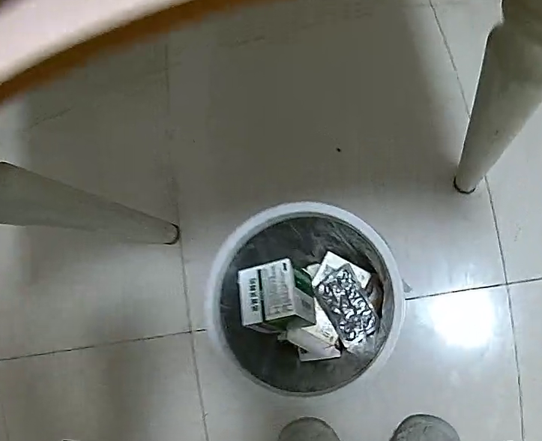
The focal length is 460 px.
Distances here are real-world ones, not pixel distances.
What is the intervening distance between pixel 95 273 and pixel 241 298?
1.492 feet

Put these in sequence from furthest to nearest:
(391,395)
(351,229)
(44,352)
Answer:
(44,352)
(391,395)
(351,229)

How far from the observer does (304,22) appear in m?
0.862

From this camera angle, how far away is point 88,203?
2.065 feet

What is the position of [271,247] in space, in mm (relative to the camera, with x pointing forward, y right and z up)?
(595, 1, -35)

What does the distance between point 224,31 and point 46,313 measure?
2.305 ft

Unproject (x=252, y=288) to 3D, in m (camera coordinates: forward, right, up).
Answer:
(0.556, -0.023, -0.082)

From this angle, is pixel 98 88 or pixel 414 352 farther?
pixel 98 88

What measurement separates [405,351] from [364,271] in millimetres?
185

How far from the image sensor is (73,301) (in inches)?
34.95

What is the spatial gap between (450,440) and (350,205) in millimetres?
417

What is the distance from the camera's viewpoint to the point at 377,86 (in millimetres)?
794

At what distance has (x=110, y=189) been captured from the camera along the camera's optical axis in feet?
3.005

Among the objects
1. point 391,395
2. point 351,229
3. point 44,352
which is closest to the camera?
point 351,229

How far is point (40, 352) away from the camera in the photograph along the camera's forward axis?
0.893 meters

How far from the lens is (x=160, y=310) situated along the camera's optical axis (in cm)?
82.7

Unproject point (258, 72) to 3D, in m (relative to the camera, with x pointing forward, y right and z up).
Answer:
(0.867, -0.026, 0.290)

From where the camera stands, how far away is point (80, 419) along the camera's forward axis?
834 mm

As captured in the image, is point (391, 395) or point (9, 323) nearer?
point (391, 395)

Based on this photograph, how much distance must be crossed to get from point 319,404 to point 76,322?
522 millimetres

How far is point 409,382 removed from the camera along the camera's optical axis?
0.683 metres

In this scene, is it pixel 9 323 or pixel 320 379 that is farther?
pixel 9 323

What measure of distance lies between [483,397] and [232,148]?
615 millimetres
